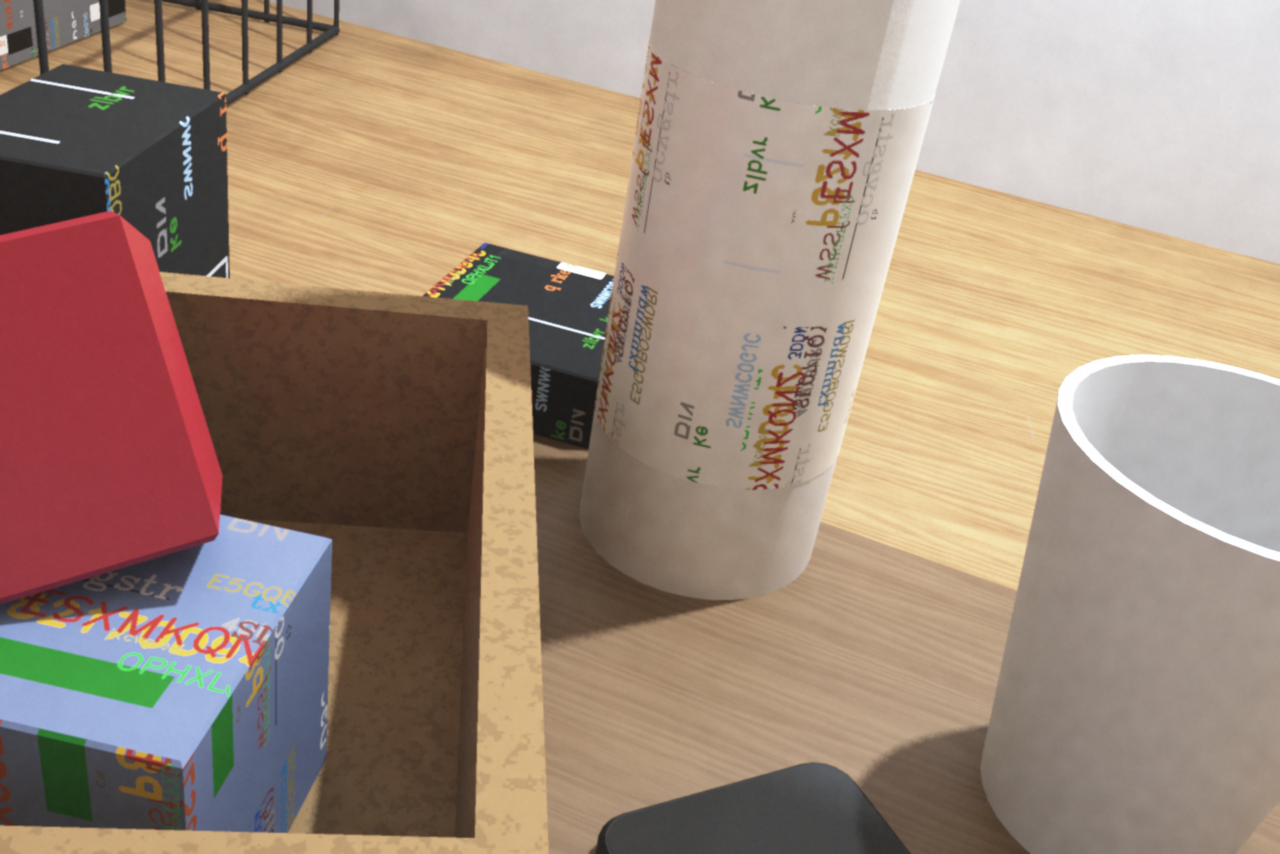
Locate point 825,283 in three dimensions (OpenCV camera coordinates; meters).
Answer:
(0.048, -0.037, 0.326)

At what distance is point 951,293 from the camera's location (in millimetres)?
610

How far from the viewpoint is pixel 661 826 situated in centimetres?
28.8

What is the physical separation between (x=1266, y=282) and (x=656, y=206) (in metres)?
0.50

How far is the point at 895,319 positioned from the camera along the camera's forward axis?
57.4 centimetres

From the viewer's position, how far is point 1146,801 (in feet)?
0.92

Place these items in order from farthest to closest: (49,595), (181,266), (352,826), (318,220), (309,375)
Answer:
(318,220)
(181,266)
(309,375)
(352,826)
(49,595)

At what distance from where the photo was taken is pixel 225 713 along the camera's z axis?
0.725ft

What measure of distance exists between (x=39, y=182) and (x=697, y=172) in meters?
0.20

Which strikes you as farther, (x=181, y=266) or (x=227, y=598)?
(x=181, y=266)

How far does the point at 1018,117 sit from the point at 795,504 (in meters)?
0.46

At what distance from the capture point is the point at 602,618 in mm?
360

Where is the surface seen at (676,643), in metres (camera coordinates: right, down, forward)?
(0.010, 0.061, 0.356)

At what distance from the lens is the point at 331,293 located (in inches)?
13.56

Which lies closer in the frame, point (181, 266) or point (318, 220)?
point (181, 266)

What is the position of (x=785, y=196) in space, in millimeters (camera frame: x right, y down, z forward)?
(36, -57, 311)

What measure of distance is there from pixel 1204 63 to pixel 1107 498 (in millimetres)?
528

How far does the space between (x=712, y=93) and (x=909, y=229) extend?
1.299 feet

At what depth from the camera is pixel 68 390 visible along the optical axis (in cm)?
22.5

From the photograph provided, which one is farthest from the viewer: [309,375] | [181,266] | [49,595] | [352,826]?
[181,266]

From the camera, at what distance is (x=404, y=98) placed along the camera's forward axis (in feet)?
2.44

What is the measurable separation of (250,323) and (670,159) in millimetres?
121
